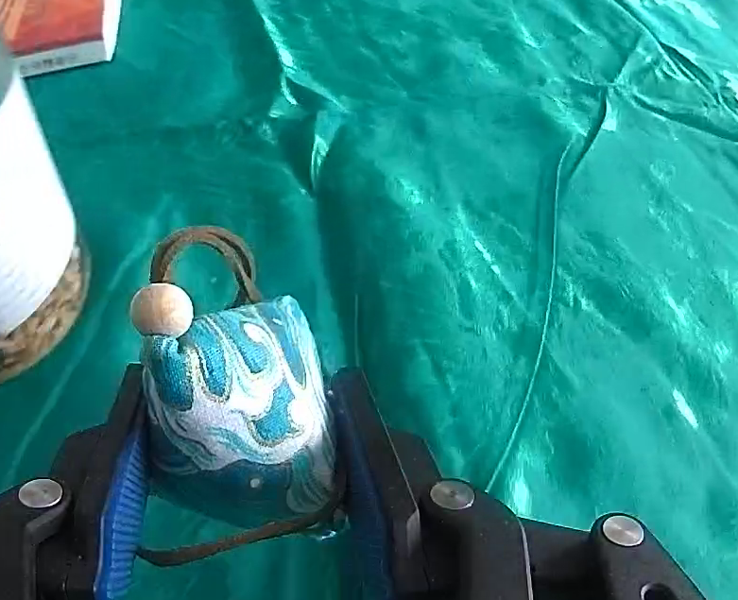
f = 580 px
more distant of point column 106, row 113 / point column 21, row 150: point column 106, row 113
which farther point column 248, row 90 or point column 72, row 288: point column 248, row 90
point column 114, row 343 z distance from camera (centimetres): 16.5
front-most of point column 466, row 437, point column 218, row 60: point column 466, row 437
